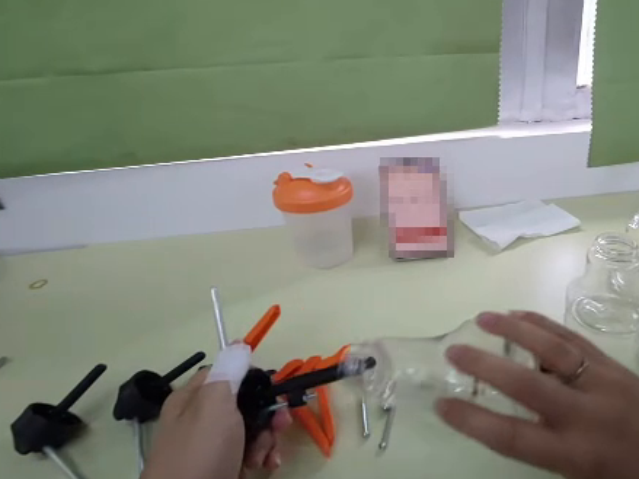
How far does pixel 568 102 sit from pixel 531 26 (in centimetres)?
17.3

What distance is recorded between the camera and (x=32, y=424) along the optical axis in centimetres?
46.1

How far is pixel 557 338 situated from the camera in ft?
0.843

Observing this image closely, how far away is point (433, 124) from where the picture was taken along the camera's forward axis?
587 mm

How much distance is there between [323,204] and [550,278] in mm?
285

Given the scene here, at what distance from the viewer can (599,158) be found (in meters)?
0.619

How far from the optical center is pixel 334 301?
0.577 m

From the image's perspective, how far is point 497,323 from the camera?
0.278 metres

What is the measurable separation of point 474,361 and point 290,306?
349 millimetres

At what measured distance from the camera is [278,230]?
0.622m

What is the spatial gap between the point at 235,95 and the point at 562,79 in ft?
1.567

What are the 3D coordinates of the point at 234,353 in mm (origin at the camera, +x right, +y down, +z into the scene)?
(-53, 97, 380)

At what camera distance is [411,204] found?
60.9 cm

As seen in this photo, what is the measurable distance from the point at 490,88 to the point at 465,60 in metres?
0.063

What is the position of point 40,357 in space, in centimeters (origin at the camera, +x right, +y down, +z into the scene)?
(-26.4, 13.9, 58.7)

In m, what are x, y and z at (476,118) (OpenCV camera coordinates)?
(0.208, -0.207, 0.577)

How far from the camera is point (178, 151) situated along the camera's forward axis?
63.1 cm
